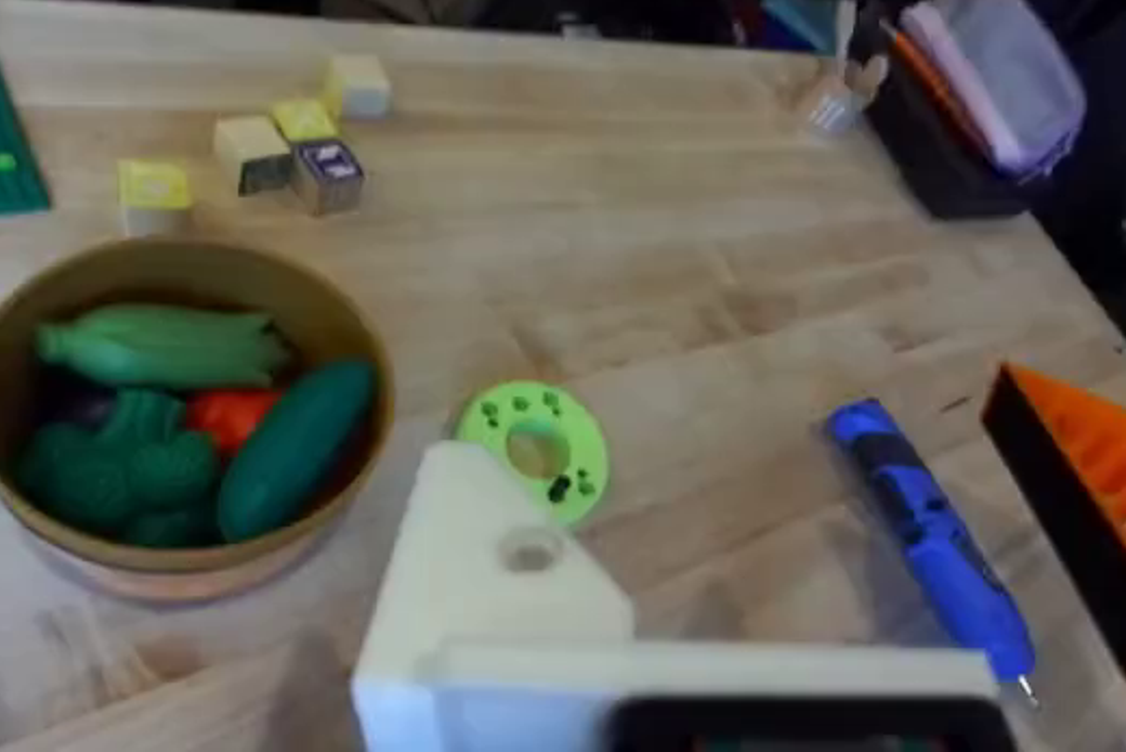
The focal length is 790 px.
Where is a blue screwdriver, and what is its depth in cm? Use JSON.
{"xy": [930, 558], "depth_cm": 51.7}
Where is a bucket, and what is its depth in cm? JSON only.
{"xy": [163, 568], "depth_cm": 27.3}
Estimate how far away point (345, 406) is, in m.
0.318
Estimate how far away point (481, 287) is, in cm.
50.2
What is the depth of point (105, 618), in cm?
32.6
